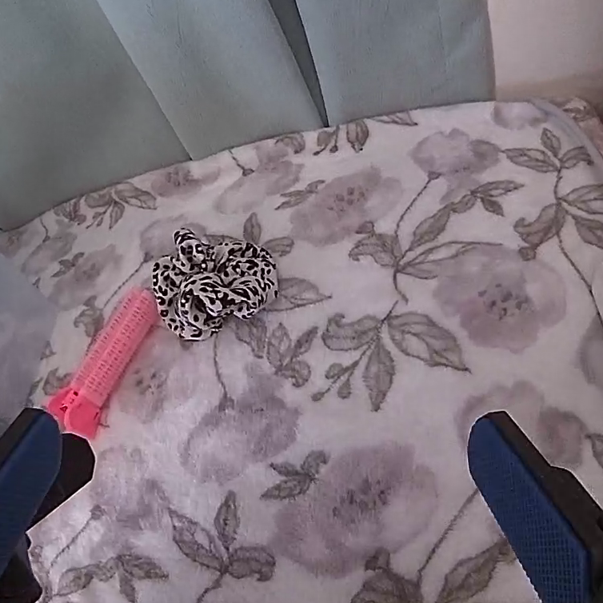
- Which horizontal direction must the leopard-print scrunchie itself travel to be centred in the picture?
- Right
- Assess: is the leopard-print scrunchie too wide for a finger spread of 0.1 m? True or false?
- False
